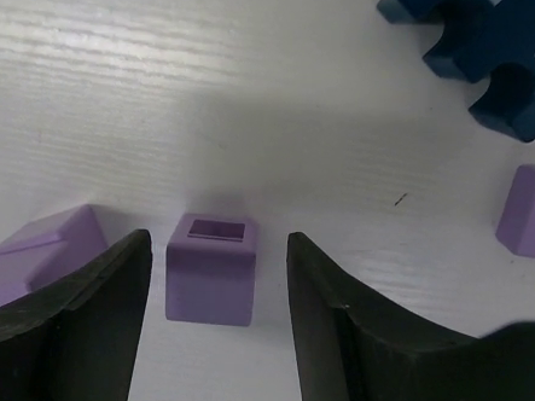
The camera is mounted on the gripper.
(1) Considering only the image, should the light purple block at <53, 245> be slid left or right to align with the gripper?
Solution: right
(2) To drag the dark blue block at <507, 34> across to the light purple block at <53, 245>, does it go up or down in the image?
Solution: down
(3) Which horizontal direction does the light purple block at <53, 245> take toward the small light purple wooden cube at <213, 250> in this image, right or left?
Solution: right
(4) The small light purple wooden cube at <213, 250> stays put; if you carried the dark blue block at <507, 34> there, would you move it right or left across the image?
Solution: left
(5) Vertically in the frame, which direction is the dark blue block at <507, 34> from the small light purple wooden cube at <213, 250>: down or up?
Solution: up
